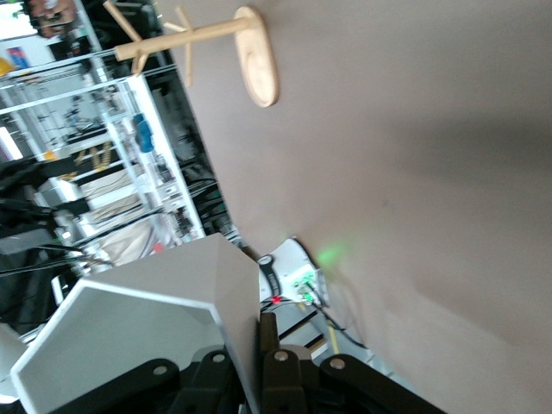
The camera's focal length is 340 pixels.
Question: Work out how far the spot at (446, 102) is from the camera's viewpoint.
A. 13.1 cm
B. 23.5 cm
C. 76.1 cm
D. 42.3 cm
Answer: D

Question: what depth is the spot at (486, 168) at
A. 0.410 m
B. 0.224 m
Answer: A

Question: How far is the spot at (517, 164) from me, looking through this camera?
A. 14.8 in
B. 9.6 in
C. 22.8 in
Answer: A

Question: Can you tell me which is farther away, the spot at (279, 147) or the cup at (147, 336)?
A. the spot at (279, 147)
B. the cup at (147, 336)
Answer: A

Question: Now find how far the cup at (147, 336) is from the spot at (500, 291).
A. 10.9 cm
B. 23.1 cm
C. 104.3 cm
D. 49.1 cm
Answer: D

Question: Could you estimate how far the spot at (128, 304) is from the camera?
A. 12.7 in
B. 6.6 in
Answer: B

